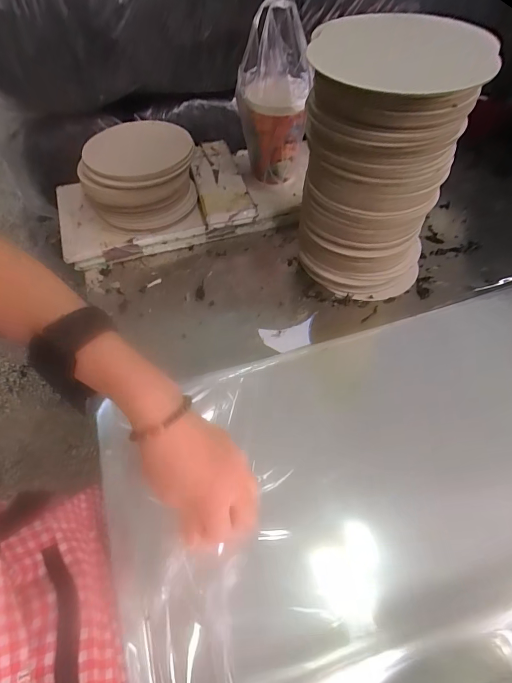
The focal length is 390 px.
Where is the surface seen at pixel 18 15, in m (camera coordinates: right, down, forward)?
(-0.282, -0.387, 0.459)

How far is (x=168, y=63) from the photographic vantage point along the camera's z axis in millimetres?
553

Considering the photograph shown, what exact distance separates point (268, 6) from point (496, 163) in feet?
1.53

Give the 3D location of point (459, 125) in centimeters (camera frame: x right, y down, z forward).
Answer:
(17.7, -18.9, 34.4)

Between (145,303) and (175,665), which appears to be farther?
(145,303)

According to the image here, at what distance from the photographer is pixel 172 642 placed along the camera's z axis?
0.29 meters

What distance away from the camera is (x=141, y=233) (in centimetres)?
53.6

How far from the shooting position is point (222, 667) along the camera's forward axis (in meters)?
0.28

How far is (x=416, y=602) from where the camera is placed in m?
0.31

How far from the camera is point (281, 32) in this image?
0.50m

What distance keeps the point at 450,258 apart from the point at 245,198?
11.61 inches

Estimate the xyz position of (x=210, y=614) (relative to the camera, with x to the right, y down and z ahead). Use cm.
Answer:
(-3.5, 21.3, 30.2)

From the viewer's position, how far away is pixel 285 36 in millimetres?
504

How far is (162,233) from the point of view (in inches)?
21.31

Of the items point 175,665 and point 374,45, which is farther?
point 374,45

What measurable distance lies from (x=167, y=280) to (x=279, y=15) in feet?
1.13

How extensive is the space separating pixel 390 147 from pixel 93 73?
41.1cm

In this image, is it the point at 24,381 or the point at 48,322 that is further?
the point at 24,381

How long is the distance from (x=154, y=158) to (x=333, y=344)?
401 mm

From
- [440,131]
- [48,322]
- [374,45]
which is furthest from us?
[374,45]

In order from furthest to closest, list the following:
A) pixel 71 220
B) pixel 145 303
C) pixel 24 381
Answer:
pixel 24 381
pixel 71 220
pixel 145 303

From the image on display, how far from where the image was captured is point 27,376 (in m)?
1.21

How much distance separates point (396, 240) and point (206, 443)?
311mm
